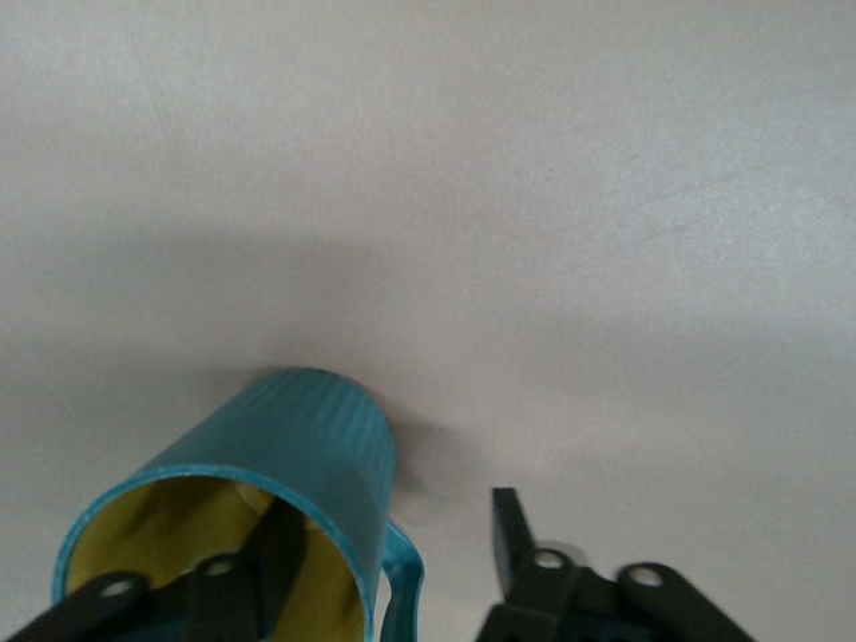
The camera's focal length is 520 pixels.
Question: how far to the handle from the fingertips
Give it in inches. Answer in a sentence.
Answer: The separation between the fingertips and the handle measures 2.2 inches.

Question: Would lining up on the cup mean heading right?
Answer: No

